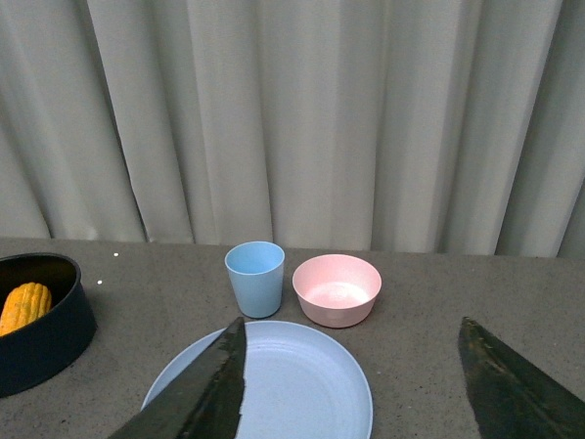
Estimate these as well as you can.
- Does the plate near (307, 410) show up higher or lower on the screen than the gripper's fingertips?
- Lower.
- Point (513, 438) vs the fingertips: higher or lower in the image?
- Lower.
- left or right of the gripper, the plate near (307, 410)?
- Left.
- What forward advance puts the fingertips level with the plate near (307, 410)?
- 0.182 meters.
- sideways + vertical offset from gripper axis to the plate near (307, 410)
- Left: 0.015 meters / down: 0.282 meters.
